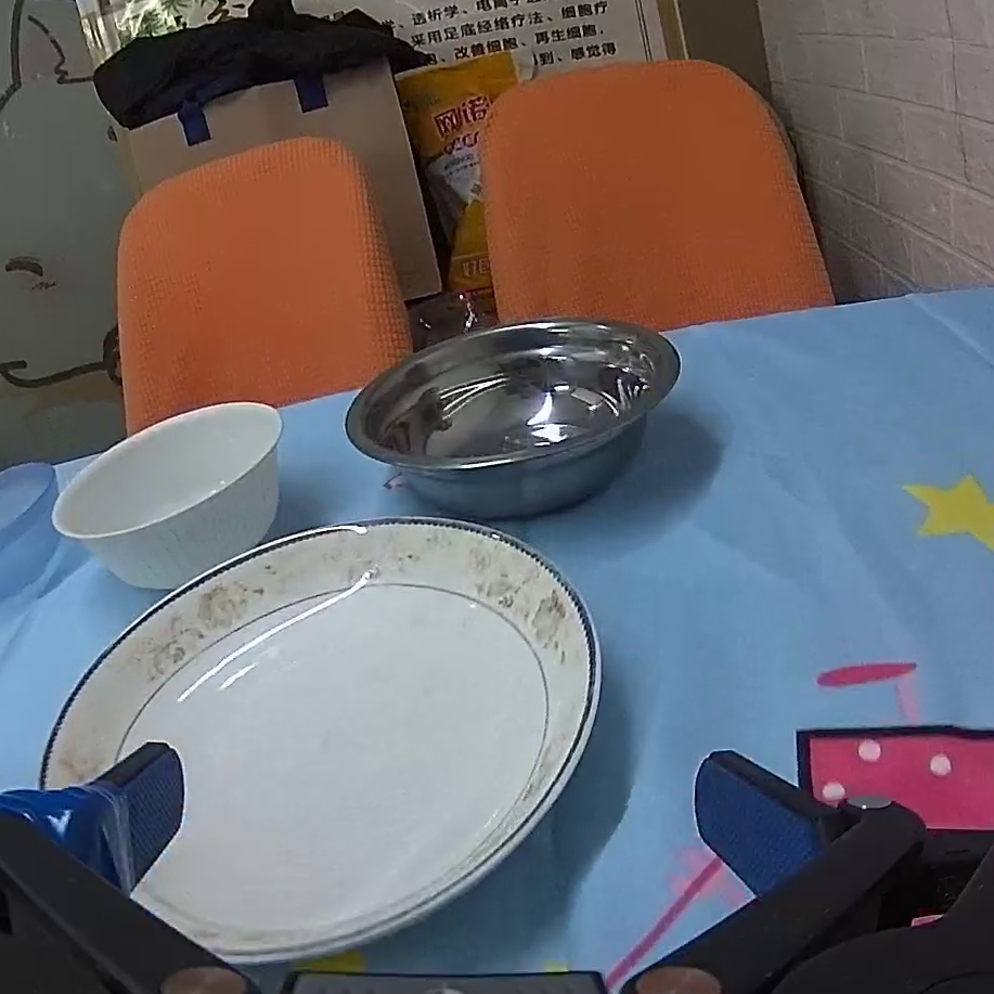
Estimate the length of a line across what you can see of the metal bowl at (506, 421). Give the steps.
True size ≈ 12.2 cm
Edge pixels: (353, 444), (660, 400)
Size in pixels = sqrt((660 - 353)^2 + (444 - 400)^2) = 310 px
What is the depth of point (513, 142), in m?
0.801
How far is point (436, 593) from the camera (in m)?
0.280
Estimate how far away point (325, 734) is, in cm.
25.2
